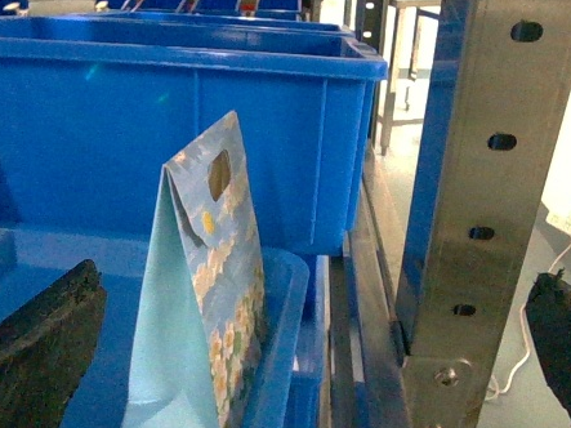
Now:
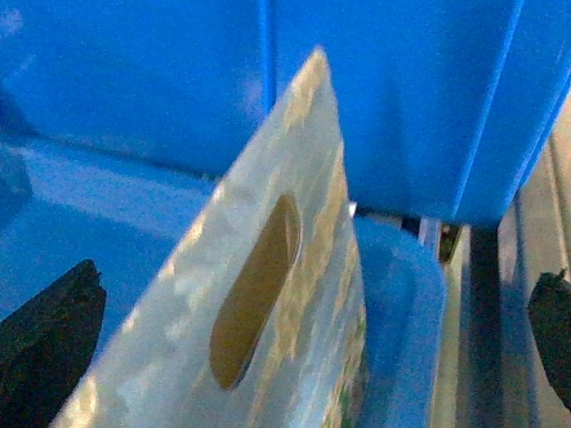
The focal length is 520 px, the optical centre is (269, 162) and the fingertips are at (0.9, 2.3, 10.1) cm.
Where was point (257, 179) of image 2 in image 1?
[213, 139]
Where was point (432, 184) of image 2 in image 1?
[297, 226]
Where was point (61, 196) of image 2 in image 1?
[42, 259]
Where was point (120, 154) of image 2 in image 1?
[93, 226]
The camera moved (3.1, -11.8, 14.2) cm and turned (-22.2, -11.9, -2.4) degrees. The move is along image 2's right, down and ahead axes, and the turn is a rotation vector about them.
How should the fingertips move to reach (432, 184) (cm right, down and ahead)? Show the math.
In image 1: (297, 226)
Lens distortion: small
With the camera's turn undone = (297, 226) rotated by (22.2, 11.9, 2.4) degrees = (413, 22)
Disparity in y = 22 − 184 = -162 px
Pixels from centre = 22 − 162 = -140 px
Depth = (focal length × move down − pixels from centre × move ahead) ÷ disparity = (520 × (-11.8) − (-140) × 14.2) ÷ (-162) = (-6136 − (-1988)) ÷ (-162) = -4148 ÷ (-162) = 25.6 cm
Right of the camera = (x − centre x) × depth ÷ focal length = (432 − 269) × 25.6 ÷ 520 = 8.0 cm
Down from the camera = (y − centre y) × depth ÷ focal length = (184 − 162) × 25.6 ÷ 520 = 1.1 cm
From the fingertips = (right, down, depth) − fingertips = (8.0, 1.1, 25.6) − (0.9, 2.3, 10.1) = (7.1, -1.2, 15.5) cm
Between the fingers? no
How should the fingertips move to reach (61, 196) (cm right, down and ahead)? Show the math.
In image 1: (42, 259)
Lens distortion: small
With the camera's turn undone = (42, 259) rotated by (22.2, 11.9, 2.4) degrees = (162, 48)
Disparity in y = 48 − 196 = -148 px
Pixels from centre = 48 − 162 = -114 px
Depth = (focal length × move down − pixels from centre × move ahead) ÷ disparity = (520 × (-11.8) − (-114) × 14.2) ÷ (-148) = (-6136 − (-1618.8)) ÷ (-148) = -4517.2 ÷ (-148) = 30.5 cm
Right of the camera = (x − centre x) × depth ÷ focal length = (61 − 269) × 30.5 ÷ 520 = -12.2 cm
Down from the camera = (y − centre y) × depth ÷ focal length = (196 − 162) × 30.5 ÷ 520 = 2.0 cm
From the fingertips = (right, down, depth) − fingertips = (-12.2, 2.0, 30.5) − (0.9, 2.3, 10.1) = (-13.1, -0.3, 20.4) cm
Between the fingers? no
